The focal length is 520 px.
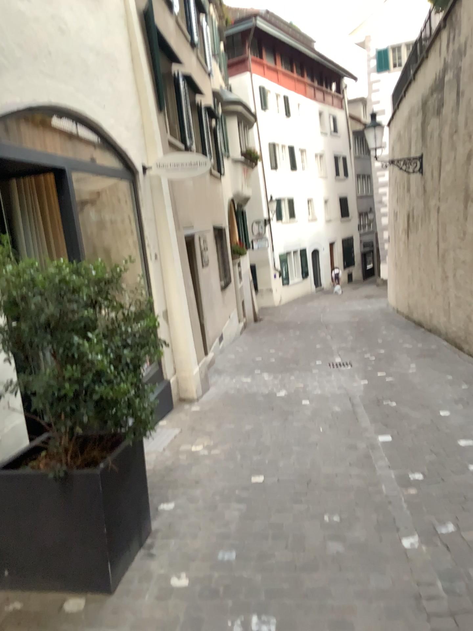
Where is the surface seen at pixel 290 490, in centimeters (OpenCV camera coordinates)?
(36, 118, 351)

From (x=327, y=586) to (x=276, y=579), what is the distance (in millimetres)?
248

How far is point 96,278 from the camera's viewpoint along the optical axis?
8.40 ft

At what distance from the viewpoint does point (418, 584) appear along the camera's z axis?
2.41 m

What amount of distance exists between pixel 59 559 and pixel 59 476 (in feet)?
1.52

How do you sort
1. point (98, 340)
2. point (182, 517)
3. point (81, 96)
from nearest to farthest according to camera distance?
point (98, 340)
point (182, 517)
point (81, 96)

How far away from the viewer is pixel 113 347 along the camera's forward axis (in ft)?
8.38

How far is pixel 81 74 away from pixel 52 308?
2.78 meters

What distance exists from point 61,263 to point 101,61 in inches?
123

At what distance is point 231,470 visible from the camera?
391 centimetres

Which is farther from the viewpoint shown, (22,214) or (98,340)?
(22,214)

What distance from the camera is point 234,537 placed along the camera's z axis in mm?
2932

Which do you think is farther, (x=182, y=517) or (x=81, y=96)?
(x=81, y=96)

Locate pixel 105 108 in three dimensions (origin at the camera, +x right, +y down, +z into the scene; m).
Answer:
(-1.20, -1.87, 4.77)

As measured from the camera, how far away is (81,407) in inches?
96.0

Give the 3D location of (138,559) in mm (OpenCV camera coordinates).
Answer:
(-525, 1297, 2762)

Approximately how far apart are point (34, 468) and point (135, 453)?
1.71 feet

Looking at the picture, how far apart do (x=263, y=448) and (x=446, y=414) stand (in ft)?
5.83

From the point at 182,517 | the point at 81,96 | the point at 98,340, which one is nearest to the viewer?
the point at 98,340

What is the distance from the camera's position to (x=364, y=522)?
3018mm

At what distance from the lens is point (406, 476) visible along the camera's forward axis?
11.9 feet

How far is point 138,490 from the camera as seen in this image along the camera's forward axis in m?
2.86
